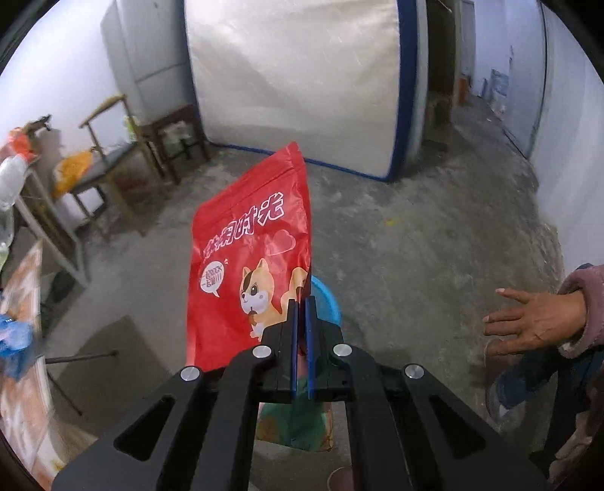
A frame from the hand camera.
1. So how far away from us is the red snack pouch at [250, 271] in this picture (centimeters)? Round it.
Approximately 15cm.
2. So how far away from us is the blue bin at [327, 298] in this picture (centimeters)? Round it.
Approximately 44cm.
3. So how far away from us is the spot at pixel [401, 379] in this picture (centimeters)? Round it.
Approximately 6cm.
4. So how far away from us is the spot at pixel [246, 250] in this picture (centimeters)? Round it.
Approximately 16cm.
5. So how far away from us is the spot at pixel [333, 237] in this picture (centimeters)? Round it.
Approximately 81cm.
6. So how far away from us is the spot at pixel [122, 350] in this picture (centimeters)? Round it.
Approximately 60cm.
